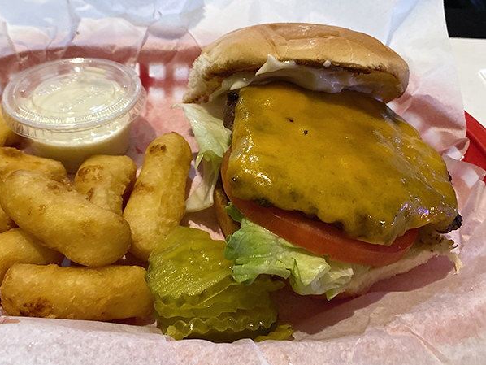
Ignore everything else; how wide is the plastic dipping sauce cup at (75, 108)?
6.2 cm
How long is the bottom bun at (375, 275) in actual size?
10.8 cm
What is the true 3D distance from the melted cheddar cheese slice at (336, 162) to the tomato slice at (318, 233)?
2.9 cm
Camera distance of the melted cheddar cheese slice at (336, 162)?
22.7 cm
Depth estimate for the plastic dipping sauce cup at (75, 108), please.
30.9 cm
